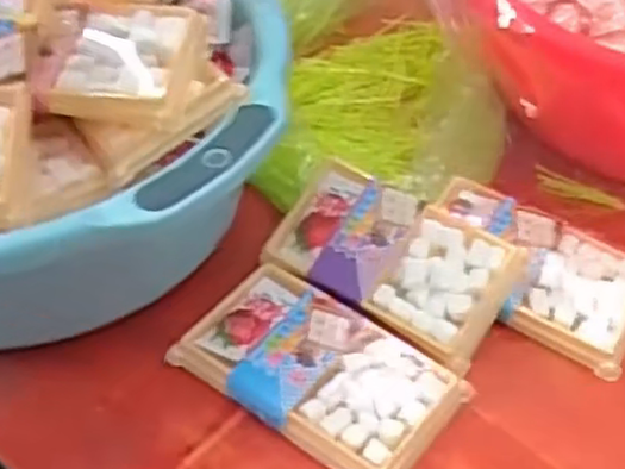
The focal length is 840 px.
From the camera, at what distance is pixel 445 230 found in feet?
1.48

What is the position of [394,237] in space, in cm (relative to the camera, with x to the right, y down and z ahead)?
(4.5, 0.2, 45.4)

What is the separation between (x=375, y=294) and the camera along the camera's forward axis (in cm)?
44.7

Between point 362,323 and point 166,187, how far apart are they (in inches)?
4.98

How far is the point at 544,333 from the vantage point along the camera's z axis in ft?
1.41

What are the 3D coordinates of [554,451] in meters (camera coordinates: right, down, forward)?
(0.119, 0.107, 0.400)

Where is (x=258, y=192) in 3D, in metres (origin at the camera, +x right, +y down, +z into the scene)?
(-0.032, -0.026, 0.516)

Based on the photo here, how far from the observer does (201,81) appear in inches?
16.60

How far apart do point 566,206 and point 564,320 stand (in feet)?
0.33

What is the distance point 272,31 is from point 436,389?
210 millimetres

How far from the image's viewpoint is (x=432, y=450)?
15.60 inches

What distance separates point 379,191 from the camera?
0.47 m

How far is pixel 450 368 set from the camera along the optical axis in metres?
0.42

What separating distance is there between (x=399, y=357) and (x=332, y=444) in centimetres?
5.7

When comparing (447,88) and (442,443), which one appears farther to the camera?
(447,88)

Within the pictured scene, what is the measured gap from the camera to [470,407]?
413 millimetres

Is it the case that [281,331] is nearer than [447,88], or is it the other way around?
[281,331]

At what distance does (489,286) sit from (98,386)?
0.689 feet

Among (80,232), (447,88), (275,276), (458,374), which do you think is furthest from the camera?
(447,88)

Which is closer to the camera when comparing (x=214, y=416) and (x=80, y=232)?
(x=80, y=232)

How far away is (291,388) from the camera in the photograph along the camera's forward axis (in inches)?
16.21

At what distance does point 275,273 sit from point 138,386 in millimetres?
93

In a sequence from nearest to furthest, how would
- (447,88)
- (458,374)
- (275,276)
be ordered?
(458,374), (275,276), (447,88)
